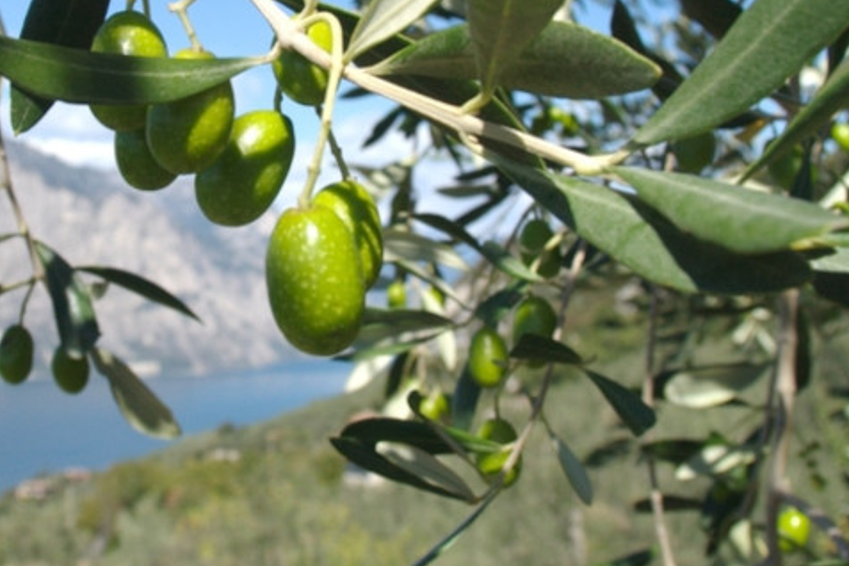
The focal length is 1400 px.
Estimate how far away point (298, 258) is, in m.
0.21
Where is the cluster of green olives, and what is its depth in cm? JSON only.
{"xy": [251, 178], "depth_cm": 23.3}
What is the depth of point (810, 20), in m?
0.18
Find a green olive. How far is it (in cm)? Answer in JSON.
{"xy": [314, 280], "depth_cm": 21.3}
